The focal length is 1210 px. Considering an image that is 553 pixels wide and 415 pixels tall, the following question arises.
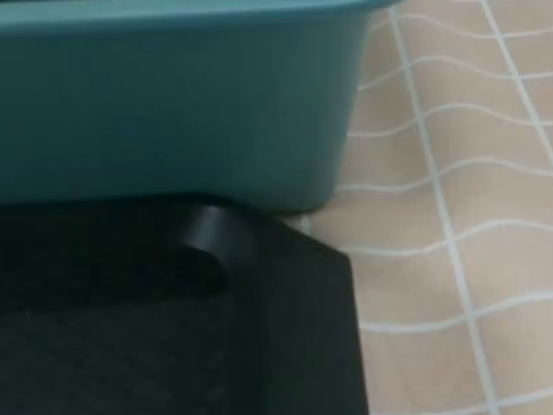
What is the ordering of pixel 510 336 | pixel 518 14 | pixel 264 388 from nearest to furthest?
1. pixel 264 388
2. pixel 510 336
3. pixel 518 14

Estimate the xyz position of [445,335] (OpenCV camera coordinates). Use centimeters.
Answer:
(5.0, 3.8, 35.7)

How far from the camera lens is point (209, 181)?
40.6 cm

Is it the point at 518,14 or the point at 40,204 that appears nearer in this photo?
the point at 40,204

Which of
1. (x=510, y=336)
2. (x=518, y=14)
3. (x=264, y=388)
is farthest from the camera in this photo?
(x=518, y=14)

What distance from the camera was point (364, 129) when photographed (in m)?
0.458

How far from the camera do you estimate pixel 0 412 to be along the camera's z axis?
34.0 cm

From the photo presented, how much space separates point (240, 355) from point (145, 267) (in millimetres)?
54

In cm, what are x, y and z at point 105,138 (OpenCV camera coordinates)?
(-5.3, -2.1, 38.8)

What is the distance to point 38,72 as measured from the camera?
1.195ft

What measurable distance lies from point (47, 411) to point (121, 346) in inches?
1.26

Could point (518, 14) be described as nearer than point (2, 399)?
No

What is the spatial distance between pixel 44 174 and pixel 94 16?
0.074 meters

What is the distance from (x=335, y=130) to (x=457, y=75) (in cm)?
10.7

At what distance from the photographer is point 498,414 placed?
32.8 centimetres

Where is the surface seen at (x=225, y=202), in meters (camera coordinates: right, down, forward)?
(-0.016, -0.001, 0.393)

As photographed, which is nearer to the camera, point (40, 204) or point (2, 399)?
point (2, 399)

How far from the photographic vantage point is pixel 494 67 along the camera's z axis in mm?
491

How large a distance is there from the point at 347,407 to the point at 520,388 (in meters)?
0.069

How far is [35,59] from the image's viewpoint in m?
0.360

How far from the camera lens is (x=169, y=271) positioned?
0.387 m

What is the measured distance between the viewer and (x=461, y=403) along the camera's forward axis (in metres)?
0.333
